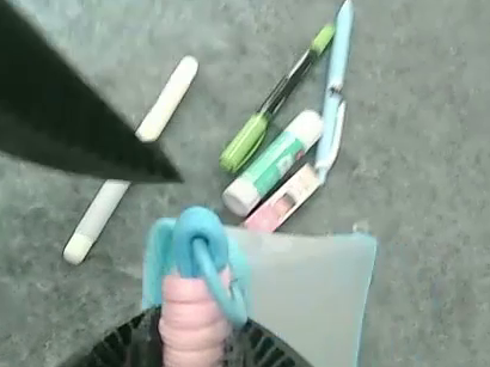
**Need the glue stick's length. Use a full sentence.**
The object referred to as the glue stick is roughly 8.3 cm long.

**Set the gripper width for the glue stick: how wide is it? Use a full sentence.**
The physical width of the glue stick comes out to 1.8 cm.

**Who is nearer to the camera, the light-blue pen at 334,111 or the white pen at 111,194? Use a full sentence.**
In this photo, of the light-blue pen at 334,111 and the white pen at 111,194, the one closer to the camera is the white pen.

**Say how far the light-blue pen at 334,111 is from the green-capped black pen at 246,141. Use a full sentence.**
The light-blue pen at 334,111 and the green-capped black pen at 246,141 sit about 7.0 cm from each other.

